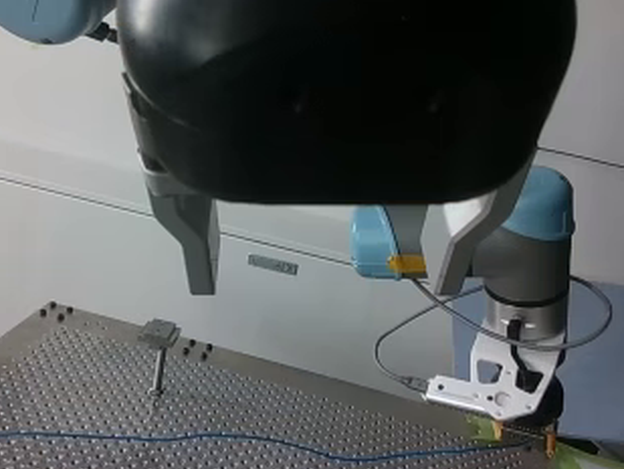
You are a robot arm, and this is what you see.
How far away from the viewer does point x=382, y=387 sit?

1.463 m or so.

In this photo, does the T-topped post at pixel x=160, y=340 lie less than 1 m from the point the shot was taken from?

yep

